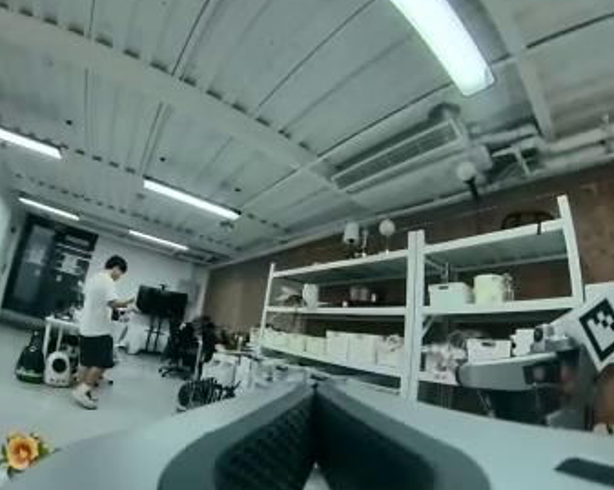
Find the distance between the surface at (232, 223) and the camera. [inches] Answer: The camera is 147.3 inches from the surface at (232, 223).
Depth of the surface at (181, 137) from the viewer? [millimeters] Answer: About 2610 millimeters.
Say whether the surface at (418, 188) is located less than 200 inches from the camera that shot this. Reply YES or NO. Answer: YES
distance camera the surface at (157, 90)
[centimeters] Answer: Looks like 179.2 centimeters.
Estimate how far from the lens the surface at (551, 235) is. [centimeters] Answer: Roughly 125.6 centimeters.
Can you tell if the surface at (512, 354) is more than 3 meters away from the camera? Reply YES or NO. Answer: NO
